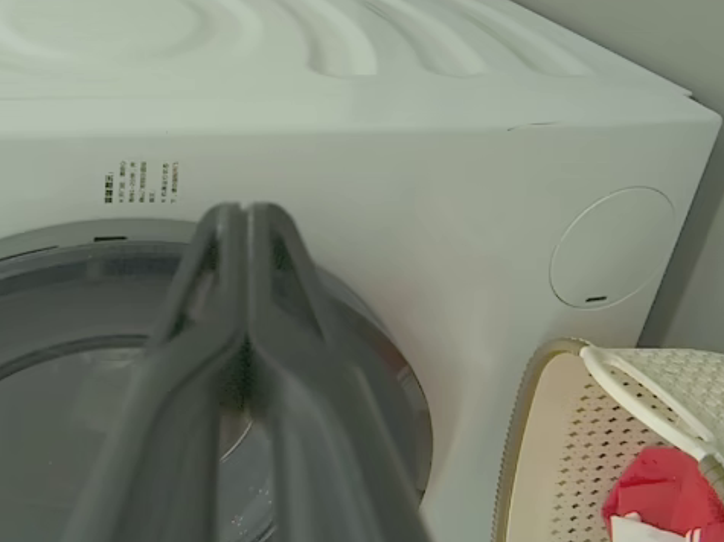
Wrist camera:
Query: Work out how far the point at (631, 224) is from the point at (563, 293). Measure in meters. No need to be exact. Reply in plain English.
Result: The straight-line distance between the point at (631, 224) and the point at (563, 293) is 0.06 meters.
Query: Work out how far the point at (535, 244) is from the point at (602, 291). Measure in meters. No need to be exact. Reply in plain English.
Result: The straight-line distance between the point at (535, 244) and the point at (602, 291) is 0.07 meters.
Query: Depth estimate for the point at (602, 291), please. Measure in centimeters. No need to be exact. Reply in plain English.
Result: The z-distance from the camera to the point at (602, 291) is 53 centimeters.
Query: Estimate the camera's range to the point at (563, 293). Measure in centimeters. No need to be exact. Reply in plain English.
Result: The point at (563, 293) appears at a camera distance of 51 centimeters.
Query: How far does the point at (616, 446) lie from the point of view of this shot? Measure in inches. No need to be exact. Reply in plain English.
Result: In camera coordinates, the point at (616, 446) has a depth of 23 inches.
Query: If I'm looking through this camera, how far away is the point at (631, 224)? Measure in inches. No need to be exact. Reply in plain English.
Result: From where the picture was taken, the point at (631, 224) is about 20 inches away.
